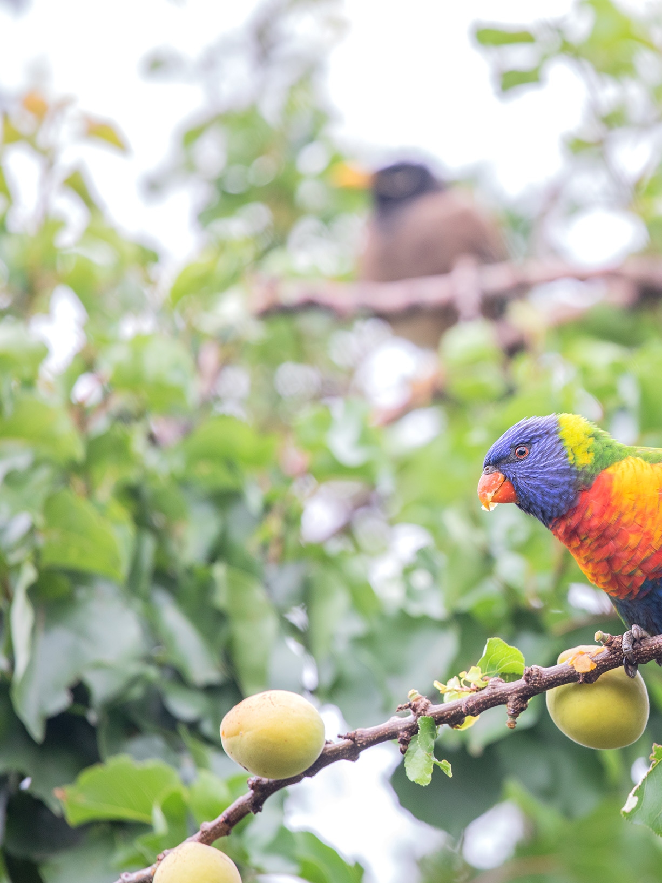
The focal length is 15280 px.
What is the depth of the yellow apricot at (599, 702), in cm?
669.0
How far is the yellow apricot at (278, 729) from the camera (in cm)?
664.1
